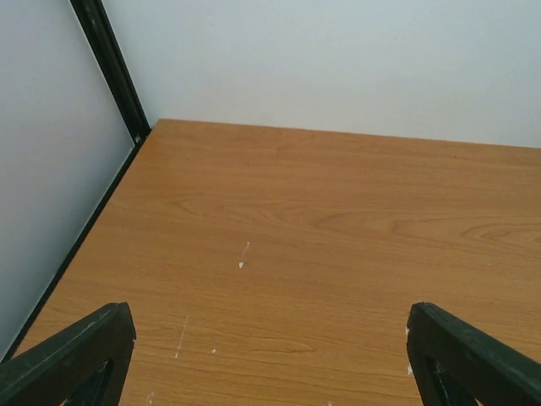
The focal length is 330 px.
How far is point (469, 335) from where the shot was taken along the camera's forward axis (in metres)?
0.07

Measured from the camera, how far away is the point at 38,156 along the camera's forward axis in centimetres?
43.1

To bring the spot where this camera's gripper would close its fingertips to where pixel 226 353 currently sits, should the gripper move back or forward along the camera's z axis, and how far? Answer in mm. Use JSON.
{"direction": "forward", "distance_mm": 256}

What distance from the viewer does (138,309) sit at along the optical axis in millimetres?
385

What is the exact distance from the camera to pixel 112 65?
53.0 centimetres

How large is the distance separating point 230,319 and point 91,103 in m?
0.40

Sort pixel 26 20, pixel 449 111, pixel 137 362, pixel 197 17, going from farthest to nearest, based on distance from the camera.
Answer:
pixel 449 111
pixel 197 17
pixel 26 20
pixel 137 362

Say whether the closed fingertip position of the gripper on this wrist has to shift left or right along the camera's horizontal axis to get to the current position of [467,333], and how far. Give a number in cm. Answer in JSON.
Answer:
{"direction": "right", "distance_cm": 4.2}

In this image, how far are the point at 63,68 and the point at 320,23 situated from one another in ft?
1.19

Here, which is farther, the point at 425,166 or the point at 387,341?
the point at 425,166

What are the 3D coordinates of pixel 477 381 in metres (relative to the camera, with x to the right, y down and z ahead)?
(0.041, 0.034, 0.063)

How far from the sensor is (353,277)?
404 mm

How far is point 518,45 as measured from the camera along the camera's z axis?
1.429ft

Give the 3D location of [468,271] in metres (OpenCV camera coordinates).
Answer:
(0.249, 0.082, 0.405)

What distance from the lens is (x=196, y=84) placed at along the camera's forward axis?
56.2 centimetres

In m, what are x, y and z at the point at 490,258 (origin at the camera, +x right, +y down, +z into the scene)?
(0.284, 0.068, 0.416)

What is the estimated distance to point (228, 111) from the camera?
0.59 metres

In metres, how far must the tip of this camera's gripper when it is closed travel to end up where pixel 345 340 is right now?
0.30

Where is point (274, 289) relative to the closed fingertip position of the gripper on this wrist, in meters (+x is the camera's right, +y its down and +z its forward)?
(0.008, 0.068, 0.302)

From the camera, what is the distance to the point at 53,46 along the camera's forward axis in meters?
0.44

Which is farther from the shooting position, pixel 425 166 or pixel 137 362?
pixel 425 166

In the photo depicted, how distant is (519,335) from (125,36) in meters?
0.66

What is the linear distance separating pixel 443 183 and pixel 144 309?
17.90 inches

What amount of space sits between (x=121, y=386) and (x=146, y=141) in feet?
1.81

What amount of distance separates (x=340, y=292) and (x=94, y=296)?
11.68 inches

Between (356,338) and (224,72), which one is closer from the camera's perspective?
(356,338)

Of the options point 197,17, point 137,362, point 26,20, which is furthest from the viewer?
point 197,17
